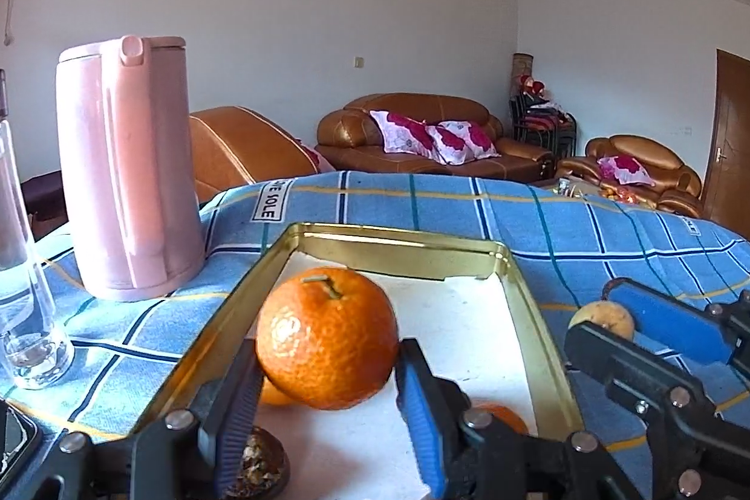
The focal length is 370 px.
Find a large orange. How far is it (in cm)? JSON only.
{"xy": [327, 339], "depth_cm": 9.7}
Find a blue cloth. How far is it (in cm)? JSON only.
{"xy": [569, 246], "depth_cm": 35.3}
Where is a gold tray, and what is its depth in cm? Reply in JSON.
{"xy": [371, 249], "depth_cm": 33.4}
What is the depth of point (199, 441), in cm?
7.3
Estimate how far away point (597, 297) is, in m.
0.303
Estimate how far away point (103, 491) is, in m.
0.059
